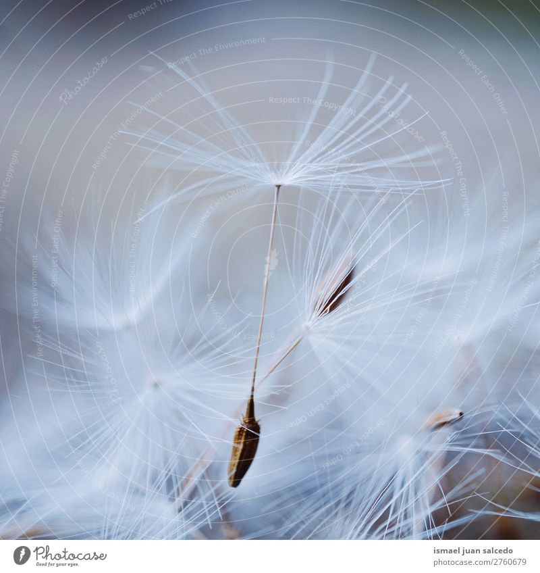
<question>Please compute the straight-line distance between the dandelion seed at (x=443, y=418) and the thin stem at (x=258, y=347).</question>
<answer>0.008 m</answer>
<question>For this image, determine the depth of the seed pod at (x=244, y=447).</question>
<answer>0.030 m</answer>
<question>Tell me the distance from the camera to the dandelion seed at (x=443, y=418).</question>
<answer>0.031 m</answer>
